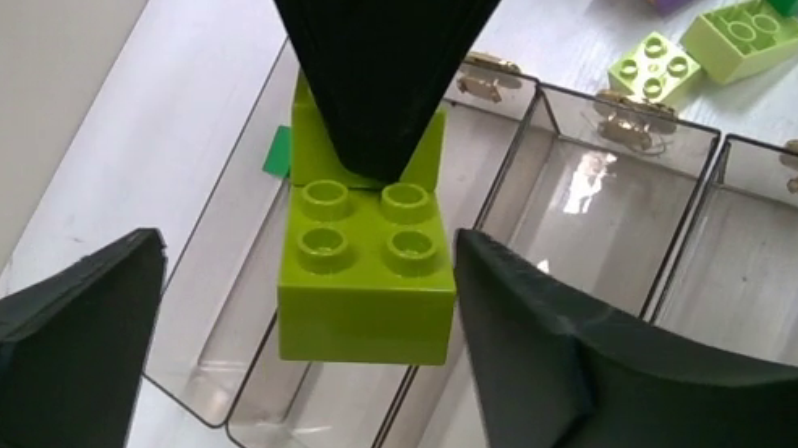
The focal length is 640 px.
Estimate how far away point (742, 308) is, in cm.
28.8
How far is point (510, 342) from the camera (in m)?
0.108
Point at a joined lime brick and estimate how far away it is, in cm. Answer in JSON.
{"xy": [735, 42], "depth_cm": 30.1}
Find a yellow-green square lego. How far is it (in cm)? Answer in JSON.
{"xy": [365, 287], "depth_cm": 10.8}
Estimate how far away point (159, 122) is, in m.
0.496
